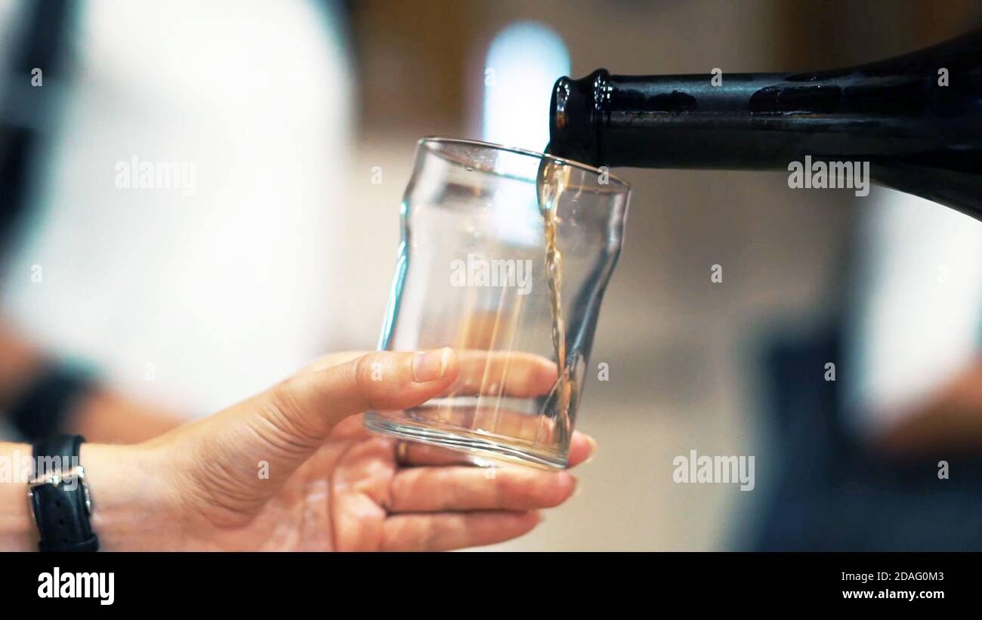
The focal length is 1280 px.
the clear glass tumbler located at (500, 294) range from camera: 39.0cm
est. distance the watch buckle located at (61, 481) to the clear glass tumbler located at (500, 294): 19.2cm
farthest of the spot at pixel (882, 365) and the watch buckle located at (61, 481): the spot at pixel (882, 365)
line length the spot at pixel (235, 31) to the spot at pixel (980, 275): 36.6cm
depth of the spot at pixel (235, 31): 60.6cm
